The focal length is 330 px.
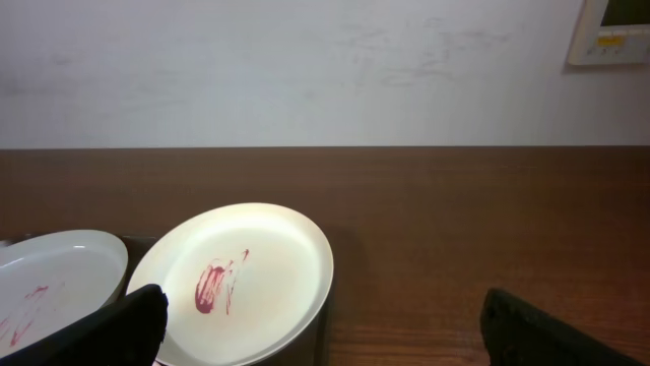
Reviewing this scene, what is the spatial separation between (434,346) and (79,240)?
0.402 m

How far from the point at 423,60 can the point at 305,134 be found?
244 mm

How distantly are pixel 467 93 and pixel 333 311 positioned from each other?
0.451 m

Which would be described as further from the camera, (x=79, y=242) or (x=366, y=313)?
(x=79, y=242)

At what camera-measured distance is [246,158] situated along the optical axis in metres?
0.610

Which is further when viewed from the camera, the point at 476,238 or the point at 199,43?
the point at 199,43

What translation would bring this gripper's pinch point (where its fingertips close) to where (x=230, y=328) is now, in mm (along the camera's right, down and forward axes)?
(-79, 91, 186)

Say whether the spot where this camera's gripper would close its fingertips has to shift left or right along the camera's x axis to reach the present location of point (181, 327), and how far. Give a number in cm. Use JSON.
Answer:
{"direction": "left", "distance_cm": 12.1}

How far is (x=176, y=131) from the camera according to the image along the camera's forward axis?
649 mm

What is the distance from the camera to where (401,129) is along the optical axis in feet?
1.999

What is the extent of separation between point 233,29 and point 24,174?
0.460 m

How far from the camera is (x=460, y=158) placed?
0.569 m

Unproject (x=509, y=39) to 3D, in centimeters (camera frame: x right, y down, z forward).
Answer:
(29.8, -22.7, 52.0)

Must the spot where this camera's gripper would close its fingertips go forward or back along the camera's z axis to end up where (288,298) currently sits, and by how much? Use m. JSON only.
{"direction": "forward", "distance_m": 0.208}

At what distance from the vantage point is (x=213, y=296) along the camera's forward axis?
0.307m

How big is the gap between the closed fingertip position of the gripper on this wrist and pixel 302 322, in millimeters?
196

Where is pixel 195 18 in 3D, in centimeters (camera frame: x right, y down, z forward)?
(-21.1, -27.1, 54.5)

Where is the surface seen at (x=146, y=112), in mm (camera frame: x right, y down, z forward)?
(-339, -134, 634)

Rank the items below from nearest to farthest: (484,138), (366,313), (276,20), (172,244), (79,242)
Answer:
(366,313), (172,244), (79,242), (276,20), (484,138)

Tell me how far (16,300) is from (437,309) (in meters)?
0.407

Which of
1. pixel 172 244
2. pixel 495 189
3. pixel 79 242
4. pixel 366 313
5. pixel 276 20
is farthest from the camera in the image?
pixel 276 20

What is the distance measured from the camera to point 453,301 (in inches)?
11.92

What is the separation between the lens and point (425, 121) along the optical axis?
59.8 centimetres

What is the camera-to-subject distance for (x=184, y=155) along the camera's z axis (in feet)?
2.076

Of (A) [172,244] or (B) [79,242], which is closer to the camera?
(A) [172,244]

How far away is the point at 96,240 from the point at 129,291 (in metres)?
0.131

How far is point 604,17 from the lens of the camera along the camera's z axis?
0.484m
